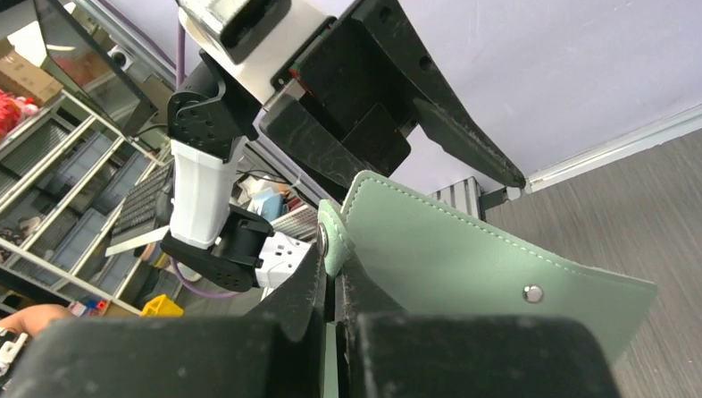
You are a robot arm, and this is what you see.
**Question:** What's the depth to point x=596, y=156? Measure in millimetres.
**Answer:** 628mm

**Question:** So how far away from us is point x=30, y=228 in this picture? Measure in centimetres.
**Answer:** 315.6cm

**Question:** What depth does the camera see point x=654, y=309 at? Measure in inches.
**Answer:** 17.0in

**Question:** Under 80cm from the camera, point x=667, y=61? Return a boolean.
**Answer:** true

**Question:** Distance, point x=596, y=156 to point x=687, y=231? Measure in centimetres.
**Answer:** 19.8cm

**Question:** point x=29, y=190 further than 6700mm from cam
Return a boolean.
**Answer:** false

